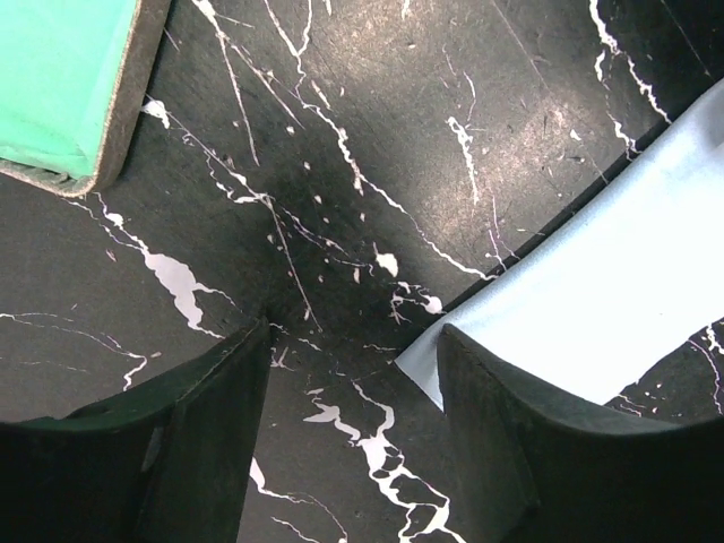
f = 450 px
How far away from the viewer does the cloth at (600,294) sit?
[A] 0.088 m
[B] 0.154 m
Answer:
B
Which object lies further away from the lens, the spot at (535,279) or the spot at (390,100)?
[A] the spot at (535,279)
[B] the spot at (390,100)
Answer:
A
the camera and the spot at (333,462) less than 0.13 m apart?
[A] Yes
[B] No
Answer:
B
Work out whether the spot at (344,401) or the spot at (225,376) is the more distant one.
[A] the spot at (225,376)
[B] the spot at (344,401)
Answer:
B
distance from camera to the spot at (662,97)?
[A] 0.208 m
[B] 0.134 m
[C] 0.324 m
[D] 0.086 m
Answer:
B
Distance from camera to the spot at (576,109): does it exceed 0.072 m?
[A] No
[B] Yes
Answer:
B
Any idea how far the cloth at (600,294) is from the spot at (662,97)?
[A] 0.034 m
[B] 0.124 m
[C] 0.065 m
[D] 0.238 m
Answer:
C
